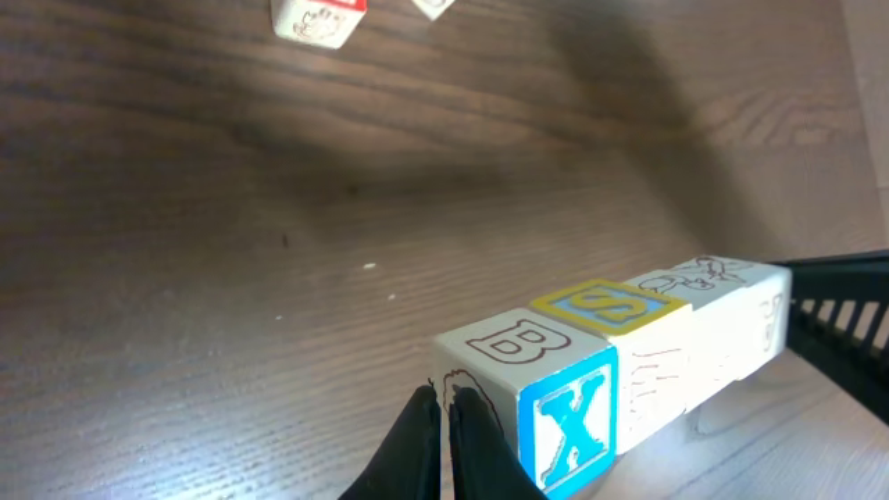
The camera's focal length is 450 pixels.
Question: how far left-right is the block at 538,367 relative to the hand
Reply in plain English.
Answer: Probably 1.9 cm right.

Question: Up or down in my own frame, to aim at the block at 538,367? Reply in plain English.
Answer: I'd say up.

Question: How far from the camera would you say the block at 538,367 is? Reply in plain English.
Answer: 8.8 cm, roughly.

